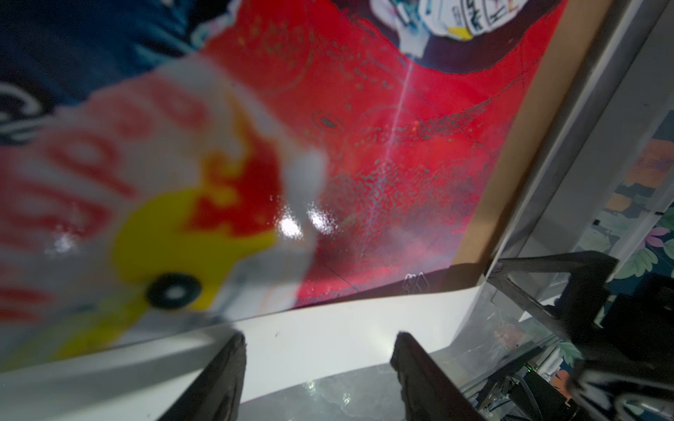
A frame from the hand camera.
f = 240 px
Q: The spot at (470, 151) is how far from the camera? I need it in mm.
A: 112 mm.
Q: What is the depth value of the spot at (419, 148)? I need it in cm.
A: 9.7 cm.
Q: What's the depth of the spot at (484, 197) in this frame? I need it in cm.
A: 13.6 cm.
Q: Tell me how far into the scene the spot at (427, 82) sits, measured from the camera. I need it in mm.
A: 84 mm.
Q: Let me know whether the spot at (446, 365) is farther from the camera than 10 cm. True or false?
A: True.
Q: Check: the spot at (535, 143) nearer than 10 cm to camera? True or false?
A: False.
